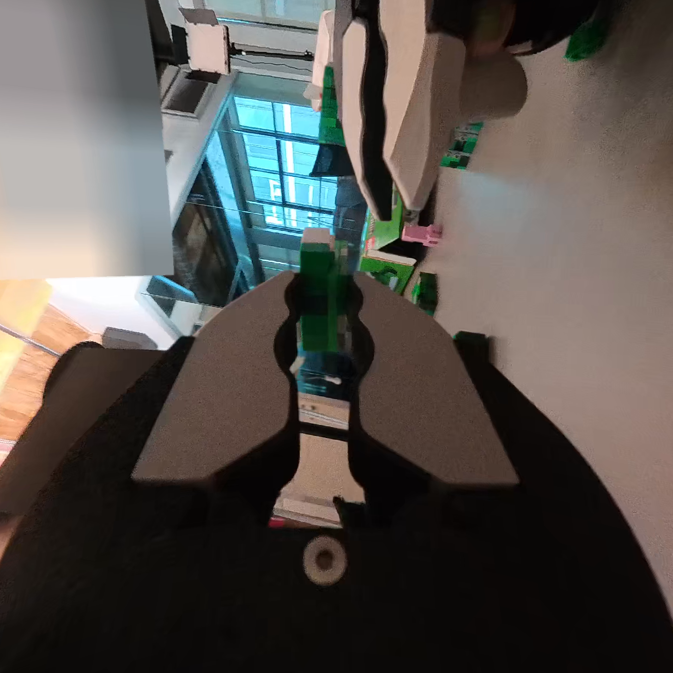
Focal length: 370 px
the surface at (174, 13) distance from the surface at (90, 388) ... 178.5 inches
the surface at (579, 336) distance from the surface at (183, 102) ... 180.1 inches
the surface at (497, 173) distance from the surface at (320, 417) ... 152.7 inches
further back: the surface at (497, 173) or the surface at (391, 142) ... The surface at (497, 173)
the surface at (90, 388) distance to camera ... 25.7 inches
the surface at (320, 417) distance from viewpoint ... 158.1 inches
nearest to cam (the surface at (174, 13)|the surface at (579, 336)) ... The surface at (579, 336)
